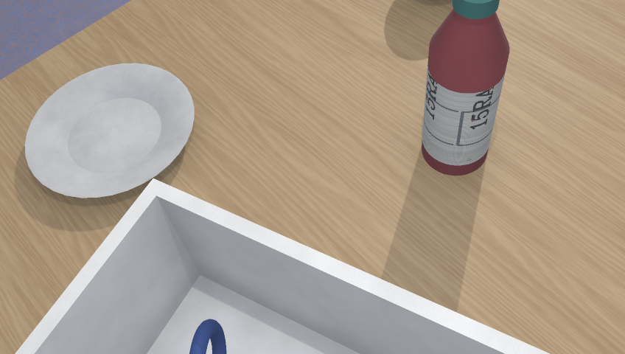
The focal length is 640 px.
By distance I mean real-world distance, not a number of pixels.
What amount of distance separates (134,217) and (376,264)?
0.194 m

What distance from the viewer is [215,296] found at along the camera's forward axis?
49.3 cm

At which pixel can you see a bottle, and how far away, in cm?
[463, 87], 44.9 cm

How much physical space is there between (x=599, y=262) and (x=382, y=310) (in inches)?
8.29

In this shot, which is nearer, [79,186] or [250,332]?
[250,332]

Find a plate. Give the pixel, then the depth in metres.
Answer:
(109, 130), 0.599 metres

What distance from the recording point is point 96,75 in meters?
0.627

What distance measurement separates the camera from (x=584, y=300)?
466 millimetres

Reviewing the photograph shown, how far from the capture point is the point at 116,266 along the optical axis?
397 mm

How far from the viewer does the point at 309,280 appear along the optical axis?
0.391 m

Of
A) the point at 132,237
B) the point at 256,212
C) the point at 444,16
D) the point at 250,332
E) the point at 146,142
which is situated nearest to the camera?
the point at 132,237

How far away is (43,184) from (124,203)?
0.236ft

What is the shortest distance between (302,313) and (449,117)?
7.15 inches

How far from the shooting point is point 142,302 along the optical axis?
441mm

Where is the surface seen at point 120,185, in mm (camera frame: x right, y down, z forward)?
(-166, 7, 549)

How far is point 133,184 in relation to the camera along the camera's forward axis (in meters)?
0.545

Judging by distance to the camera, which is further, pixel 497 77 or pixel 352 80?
pixel 352 80

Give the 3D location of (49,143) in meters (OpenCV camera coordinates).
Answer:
(-0.244, -0.031, 0.588)

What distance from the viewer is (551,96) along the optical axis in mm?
576
